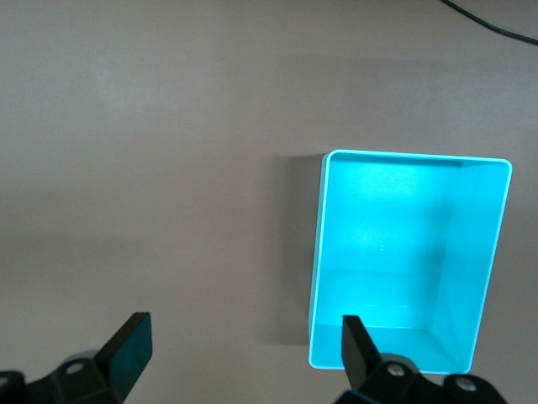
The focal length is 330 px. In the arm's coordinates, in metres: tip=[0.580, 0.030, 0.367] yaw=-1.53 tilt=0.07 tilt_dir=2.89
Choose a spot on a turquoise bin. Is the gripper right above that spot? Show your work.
Turquoise bin: at (409, 222)
Where the gripper would land: (266, 202)
Error right in the image ≈ 0.225 m
Error up in the image ≈ -0.035 m
Image right, in the arm's axes = (cos(yaw), sin(yaw)) = (cos(-1.53), sin(-1.53)) = (0.041, -0.999)
Image up, in the arm's axes = (-sin(yaw), cos(yaw)) = (0.999, 0.041)
Move = error right * image right + error up * image up = 0.225 * (0.041, -0.999) + (-0.035) * (0.999, 0.041) = (-0.026, -0.226) m
Target = tip + move = (0.580, 0.030) + (-0.026, -0.226) = (0.554, -0.196) m
Length of the move = sqrt((-0.026)^2 + (-0.226)^2) = 0.227 m
Lined up (within 0.02 m)? 0.227 >= 0.02, so no
